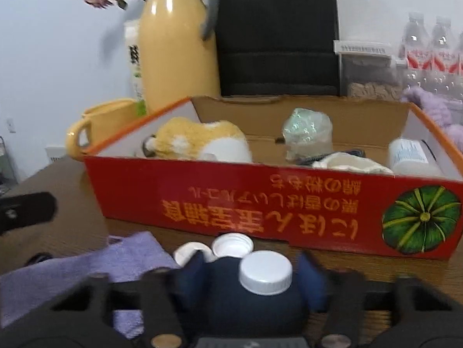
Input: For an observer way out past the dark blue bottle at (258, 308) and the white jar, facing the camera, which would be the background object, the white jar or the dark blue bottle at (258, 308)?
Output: the dark blue bottle
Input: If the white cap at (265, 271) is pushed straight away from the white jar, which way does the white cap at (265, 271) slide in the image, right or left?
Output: left
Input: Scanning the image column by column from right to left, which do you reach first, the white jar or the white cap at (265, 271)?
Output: the white jar
